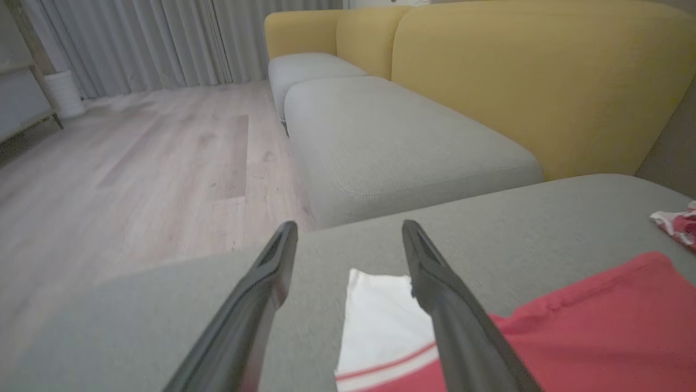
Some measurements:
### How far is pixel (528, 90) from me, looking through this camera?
Looks like 72.2 centimetres.

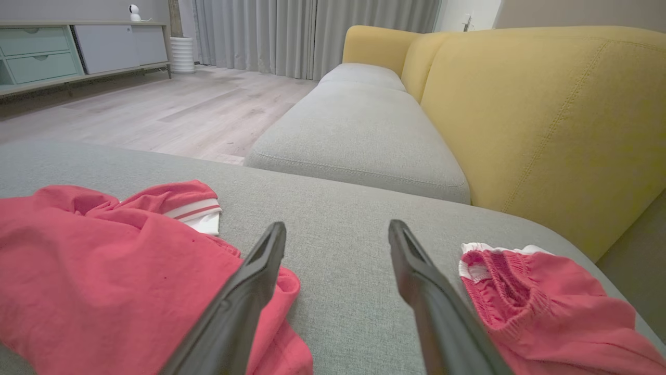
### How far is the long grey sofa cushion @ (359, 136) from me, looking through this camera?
Looks like 66.6 centimetres.

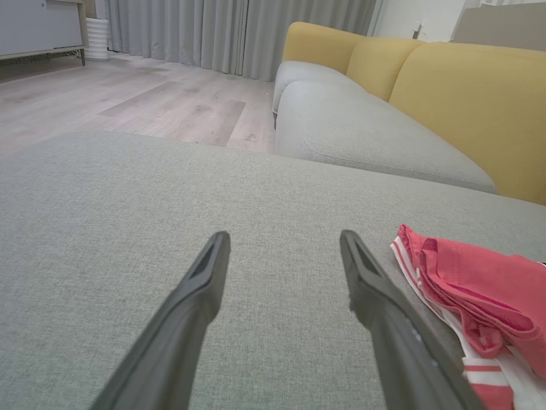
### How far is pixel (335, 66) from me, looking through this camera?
Looks like 263.6 centimetres.

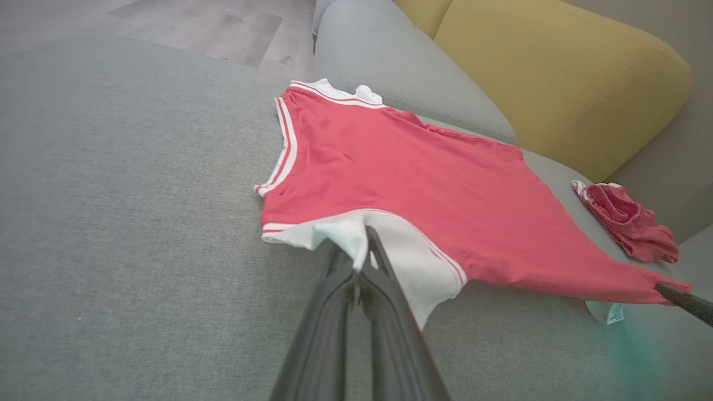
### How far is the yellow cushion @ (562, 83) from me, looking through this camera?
Looks like 72.8 centimetres.

